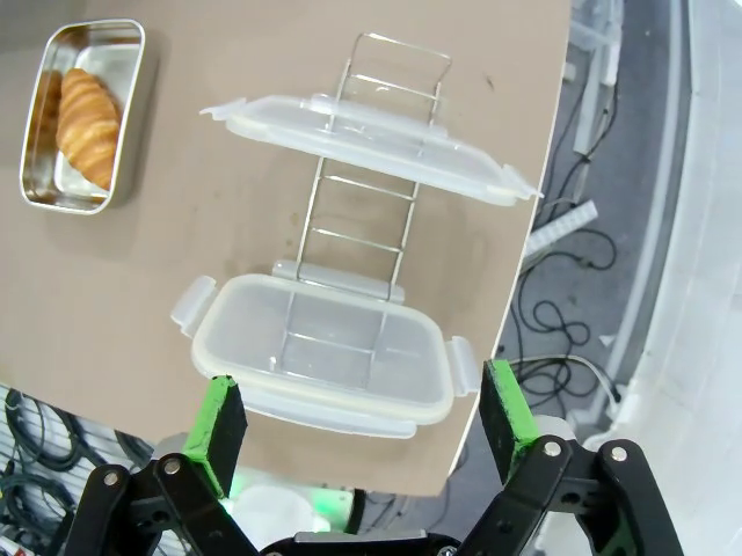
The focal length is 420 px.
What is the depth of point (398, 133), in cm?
35.6
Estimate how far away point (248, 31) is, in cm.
34.0
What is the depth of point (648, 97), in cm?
122.1
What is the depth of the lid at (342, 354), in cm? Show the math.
True size ~ 18.5 cm
Opposite edges: (201, 324), (450, 377)
Size in the image = sqrt((450 - 201)**2 + (377 - 324)**2) = 255 px
Depth = focal length * true size / size in the image = 420 * 18.5 / 255 = 30.5 cm
